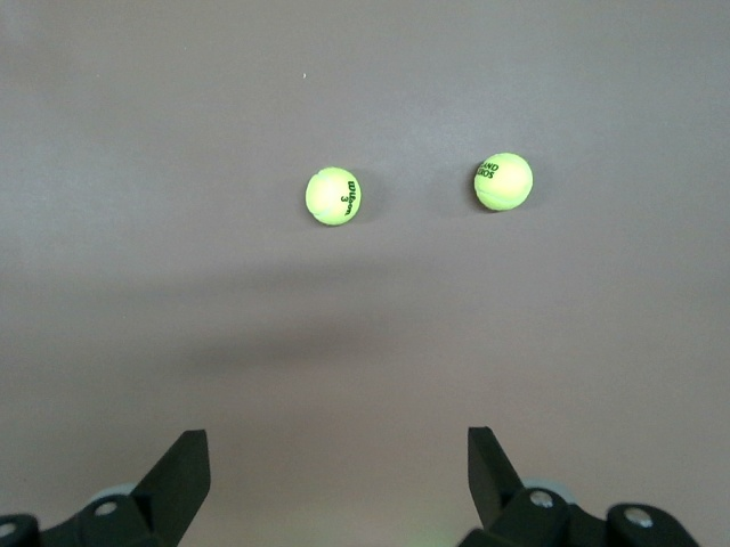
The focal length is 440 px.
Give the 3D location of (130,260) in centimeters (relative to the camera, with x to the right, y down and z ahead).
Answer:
(-32.1, -2.0, 59.4)

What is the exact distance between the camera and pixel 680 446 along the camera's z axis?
62.0 centimetres

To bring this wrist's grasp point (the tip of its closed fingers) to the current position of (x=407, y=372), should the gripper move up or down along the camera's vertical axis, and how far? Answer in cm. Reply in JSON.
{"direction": "down", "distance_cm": 7.4}

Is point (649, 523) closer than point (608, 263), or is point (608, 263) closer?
point (649, 523)

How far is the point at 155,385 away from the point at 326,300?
0.277 metres

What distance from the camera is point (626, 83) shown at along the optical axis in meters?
0.538

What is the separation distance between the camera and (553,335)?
1.958ft

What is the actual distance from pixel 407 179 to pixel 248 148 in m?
0.209

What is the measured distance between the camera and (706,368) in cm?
59.8

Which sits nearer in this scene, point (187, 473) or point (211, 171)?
point (187, 473)

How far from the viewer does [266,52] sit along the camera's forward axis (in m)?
0.544

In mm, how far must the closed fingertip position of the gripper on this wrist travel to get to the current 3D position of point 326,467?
528

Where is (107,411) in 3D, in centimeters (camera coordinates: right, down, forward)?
(-37.6, 19.8, 63.3)

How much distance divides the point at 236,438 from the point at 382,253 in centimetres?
34.1

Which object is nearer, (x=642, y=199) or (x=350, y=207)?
(x=350, y=207)

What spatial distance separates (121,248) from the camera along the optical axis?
0.591 metres

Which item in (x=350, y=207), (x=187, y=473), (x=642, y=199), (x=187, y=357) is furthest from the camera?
(x=187, y=357)

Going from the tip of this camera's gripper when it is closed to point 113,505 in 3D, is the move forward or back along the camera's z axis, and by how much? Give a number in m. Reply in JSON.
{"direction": "back", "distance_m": 0.060}

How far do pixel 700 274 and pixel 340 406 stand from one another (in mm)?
515

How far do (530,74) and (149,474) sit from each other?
58.1cm

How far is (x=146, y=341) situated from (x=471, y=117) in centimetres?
53.0

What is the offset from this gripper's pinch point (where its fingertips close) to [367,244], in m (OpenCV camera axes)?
(0.011, -0.100, 0.419)

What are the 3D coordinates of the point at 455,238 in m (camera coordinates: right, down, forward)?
(0.115, -0.048, 0.578)

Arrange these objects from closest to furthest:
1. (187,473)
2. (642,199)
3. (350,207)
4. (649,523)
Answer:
(649,523)
(187,473)
(350,207)
(642,199)

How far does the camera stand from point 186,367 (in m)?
0.618

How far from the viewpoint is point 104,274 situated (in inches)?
23.55

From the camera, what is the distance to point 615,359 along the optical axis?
60.0cm
